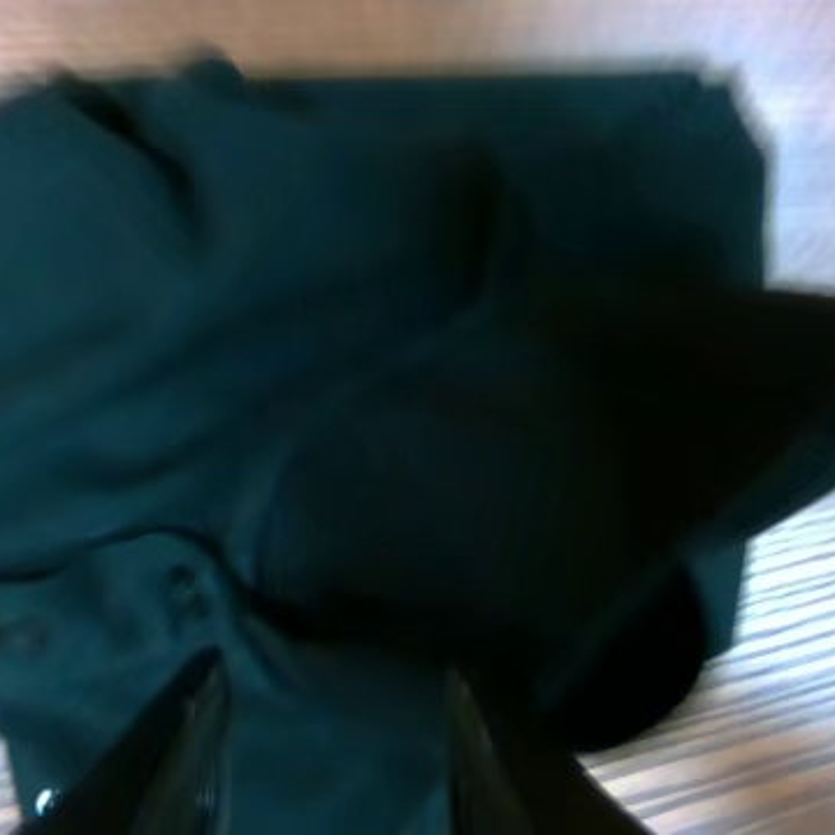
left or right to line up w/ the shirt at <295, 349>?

left

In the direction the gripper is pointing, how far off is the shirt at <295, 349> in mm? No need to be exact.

126

